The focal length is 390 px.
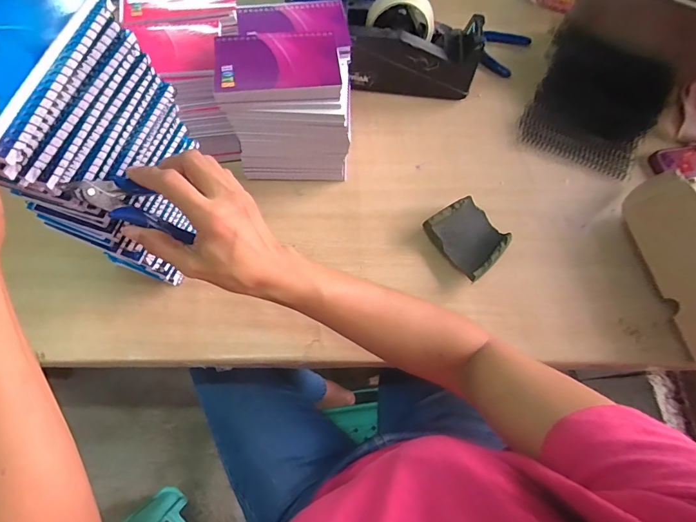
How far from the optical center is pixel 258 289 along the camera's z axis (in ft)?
1.023

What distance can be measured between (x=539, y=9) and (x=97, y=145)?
751 millimetres

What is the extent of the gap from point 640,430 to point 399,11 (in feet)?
1.724

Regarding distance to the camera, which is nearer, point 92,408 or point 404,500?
point 404,500

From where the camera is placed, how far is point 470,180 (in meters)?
0.575

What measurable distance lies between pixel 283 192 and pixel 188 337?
0.746ft

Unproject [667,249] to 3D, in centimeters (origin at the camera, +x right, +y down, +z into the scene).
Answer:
(39.2, -1.4, 53.4)

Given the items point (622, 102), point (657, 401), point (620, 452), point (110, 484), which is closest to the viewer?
point (620, 452)

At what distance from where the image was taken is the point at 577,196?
590 millimetres

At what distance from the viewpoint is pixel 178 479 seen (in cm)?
121.1

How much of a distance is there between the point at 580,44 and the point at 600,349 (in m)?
0.505

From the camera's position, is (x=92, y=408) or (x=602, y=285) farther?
(x=92, y=408)

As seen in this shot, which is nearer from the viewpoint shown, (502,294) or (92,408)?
(502,294)

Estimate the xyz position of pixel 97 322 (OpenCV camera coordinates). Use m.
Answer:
(-0.303, 0.074, 0.446)

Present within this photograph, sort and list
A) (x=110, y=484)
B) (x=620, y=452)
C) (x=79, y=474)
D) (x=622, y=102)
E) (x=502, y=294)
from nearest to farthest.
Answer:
(x=620, y=452) < (x=79, y=474) < (x=502, y=294) < (x=622, y=102) < (x=110, y=484)

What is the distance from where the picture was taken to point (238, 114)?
0.422 meters

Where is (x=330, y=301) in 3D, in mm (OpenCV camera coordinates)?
(-16, 34, 329)

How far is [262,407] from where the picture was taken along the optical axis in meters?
0.583

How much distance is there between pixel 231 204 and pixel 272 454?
41.9 centimetres

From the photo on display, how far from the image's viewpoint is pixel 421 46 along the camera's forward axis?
55.2 centimetres

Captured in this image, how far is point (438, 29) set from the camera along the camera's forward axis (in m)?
0.576

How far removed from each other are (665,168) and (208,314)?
25.71 inches

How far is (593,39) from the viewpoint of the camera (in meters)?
0.679
